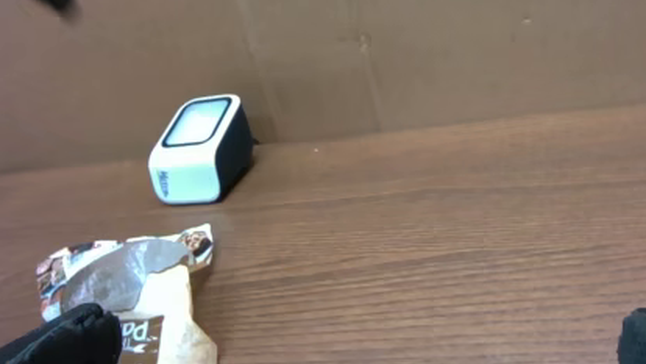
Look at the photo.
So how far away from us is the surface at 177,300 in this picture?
I'd say 37.0 centimeters.
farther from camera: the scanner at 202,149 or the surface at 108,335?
the scanner at 202,149
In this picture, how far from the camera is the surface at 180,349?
I'd estimate 35.0 centimeters.
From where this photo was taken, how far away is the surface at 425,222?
Maybe 44.9 centimeters.
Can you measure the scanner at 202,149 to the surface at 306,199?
13.4 centimeters or so.
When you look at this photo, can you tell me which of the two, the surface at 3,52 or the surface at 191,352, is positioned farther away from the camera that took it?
That would be the surface at 3,52.
